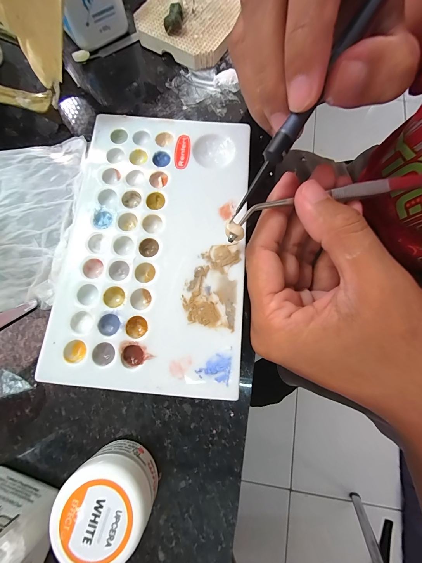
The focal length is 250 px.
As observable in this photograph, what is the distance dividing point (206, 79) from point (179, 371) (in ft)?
0.633

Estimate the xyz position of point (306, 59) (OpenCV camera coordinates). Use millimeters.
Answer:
(34, -79, 88)

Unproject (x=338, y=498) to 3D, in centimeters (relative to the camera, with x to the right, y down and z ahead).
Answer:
(39.7, 67.7, 77.2)

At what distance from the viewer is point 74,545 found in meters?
0.083

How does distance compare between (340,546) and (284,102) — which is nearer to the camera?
(284,102)

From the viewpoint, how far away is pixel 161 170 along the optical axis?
14.2 centimetres

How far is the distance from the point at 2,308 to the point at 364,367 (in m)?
0.177

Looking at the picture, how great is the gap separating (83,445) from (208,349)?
0.074 metres

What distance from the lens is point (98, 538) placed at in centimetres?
8.4

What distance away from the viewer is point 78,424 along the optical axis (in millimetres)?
119

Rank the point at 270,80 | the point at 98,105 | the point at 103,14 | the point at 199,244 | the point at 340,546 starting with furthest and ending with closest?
the point at 340,546 > the point at 98,105 > the point at 103,14 > the point at 199,244 > the point at 270,80

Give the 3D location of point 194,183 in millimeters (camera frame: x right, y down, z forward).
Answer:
(-10, -56, 141)

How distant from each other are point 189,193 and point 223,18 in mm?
141

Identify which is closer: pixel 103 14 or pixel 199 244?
pixel 199 244

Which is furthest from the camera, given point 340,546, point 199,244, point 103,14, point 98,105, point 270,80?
point 340,546

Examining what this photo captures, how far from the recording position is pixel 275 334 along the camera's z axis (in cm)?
11.1

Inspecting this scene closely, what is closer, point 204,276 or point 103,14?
point 204,276

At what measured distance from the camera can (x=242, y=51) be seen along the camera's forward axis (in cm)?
10.9

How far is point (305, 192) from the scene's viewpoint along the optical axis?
113mm

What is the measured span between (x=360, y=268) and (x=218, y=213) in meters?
0.074

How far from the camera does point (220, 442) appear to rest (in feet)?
0.385

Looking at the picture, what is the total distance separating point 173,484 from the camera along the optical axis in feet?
0.370

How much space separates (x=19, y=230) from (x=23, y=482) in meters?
0.125
